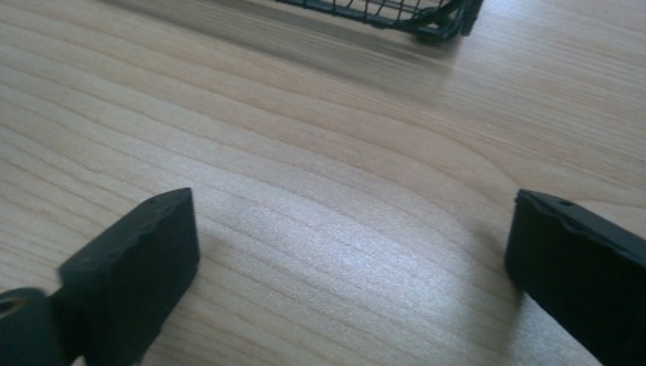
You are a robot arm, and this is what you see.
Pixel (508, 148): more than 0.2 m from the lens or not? No
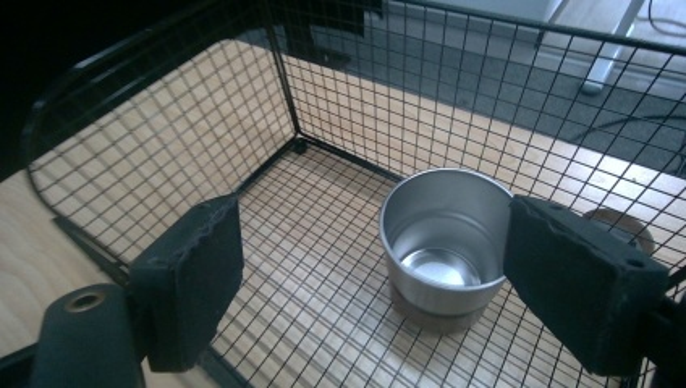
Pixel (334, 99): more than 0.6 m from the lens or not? No
